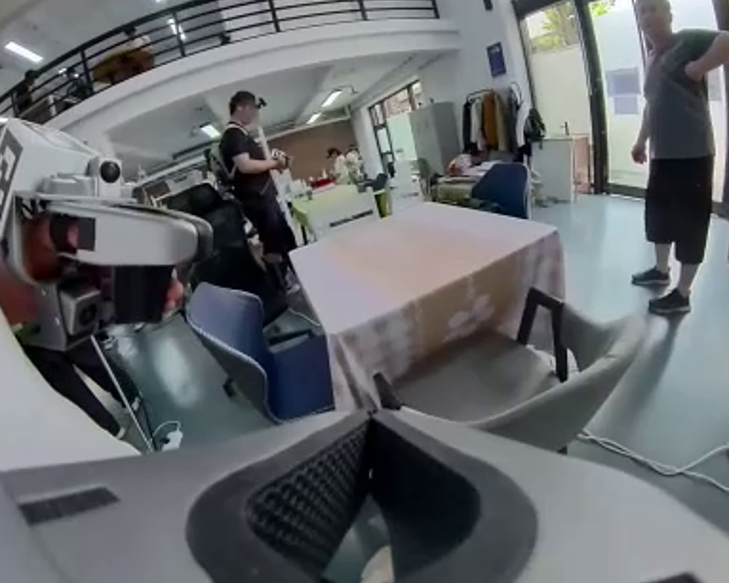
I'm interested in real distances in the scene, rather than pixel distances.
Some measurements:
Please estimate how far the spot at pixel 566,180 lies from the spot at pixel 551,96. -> Around 1.27 m
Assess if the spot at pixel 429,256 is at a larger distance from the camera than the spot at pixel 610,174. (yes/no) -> No
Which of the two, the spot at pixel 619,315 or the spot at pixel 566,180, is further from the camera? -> The spot at pixel 566,180
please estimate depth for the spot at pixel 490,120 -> Around 3.34 m
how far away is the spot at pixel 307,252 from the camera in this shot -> Around 1.08 m
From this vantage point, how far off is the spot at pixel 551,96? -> Around 2.91 m
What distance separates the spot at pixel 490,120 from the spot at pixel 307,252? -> Around 3.68 m
